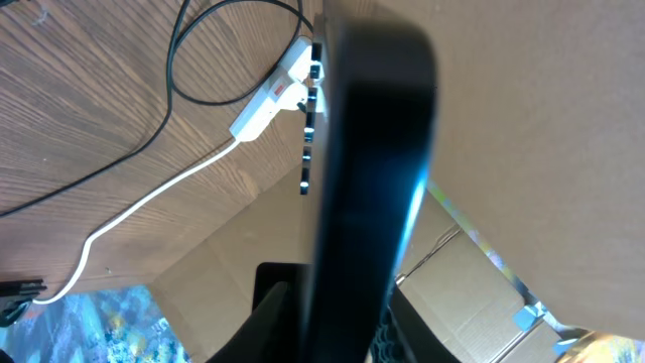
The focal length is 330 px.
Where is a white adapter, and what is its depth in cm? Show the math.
Position in the image: (280, 92)
Endpoints: (264, 83), (298, 108)
Size in the image = sqrt((298 - 264)^2 + (108 - 83)^2) = 42 px
True size: about 6.6 cm
Depth = focal length * true size / size in the image = 330 * 6.6 / 42 = 51.9 cm
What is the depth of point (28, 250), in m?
0.47
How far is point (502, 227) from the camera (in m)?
0.76
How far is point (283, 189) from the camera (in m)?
0.98
